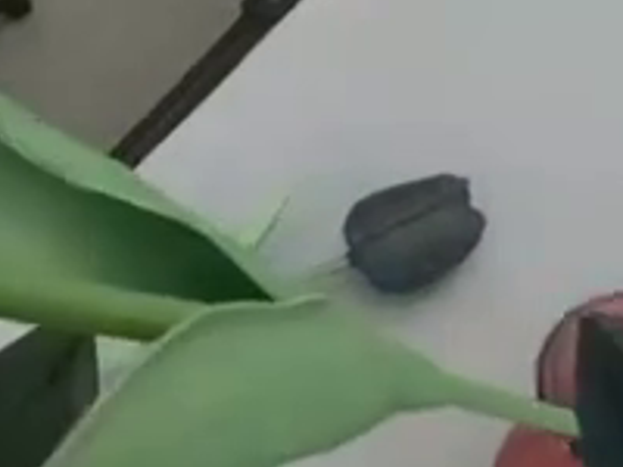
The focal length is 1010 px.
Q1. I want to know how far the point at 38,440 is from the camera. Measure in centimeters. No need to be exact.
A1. Its depth is about 9 centimeters.

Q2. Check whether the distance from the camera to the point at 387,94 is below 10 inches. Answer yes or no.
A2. No.

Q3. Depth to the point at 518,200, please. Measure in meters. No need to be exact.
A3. I'd say 0.36 meters.

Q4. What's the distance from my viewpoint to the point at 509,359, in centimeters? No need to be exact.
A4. Roughly 33 centimeters.

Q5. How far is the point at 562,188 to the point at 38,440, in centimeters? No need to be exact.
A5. I'd say 30 centimeters.

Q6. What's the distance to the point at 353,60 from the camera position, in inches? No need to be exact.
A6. Estimated at 16 inches.

